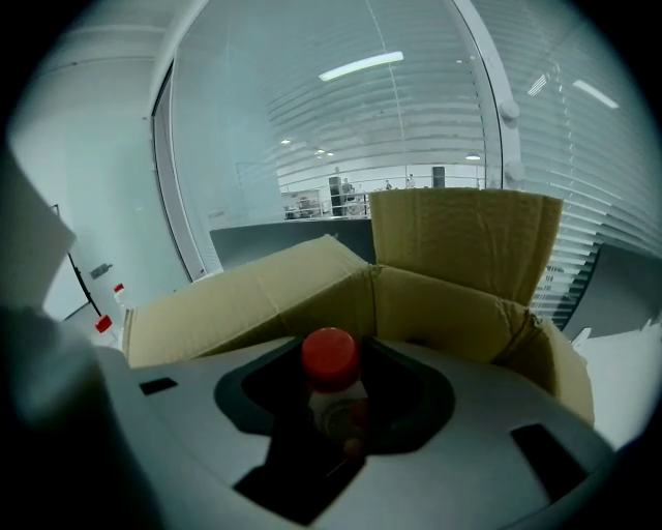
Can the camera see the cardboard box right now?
Yes.

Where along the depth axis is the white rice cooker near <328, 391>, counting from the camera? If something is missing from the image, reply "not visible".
not visible

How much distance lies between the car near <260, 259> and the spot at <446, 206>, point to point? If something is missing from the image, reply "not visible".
not visible

